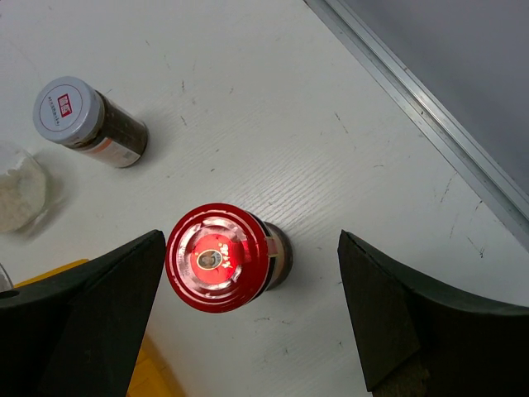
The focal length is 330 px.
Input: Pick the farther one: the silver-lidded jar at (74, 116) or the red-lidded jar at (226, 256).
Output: the silver-lidded jar
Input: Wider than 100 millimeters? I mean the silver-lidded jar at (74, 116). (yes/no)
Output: no
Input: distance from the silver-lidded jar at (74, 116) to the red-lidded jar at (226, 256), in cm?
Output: 20 centimeters
